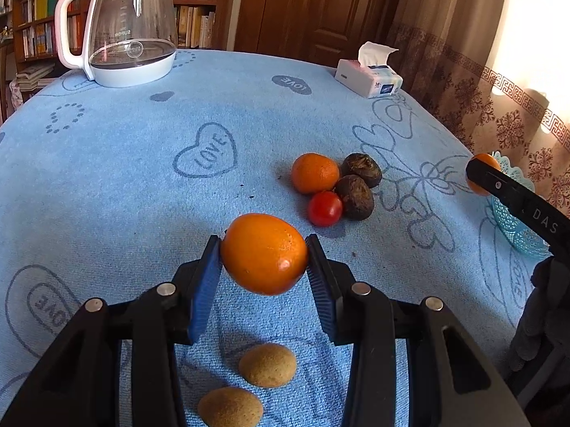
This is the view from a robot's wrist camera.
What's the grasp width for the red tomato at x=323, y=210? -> 2.7 cm
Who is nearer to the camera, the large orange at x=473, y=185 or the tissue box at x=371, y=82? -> the large orange
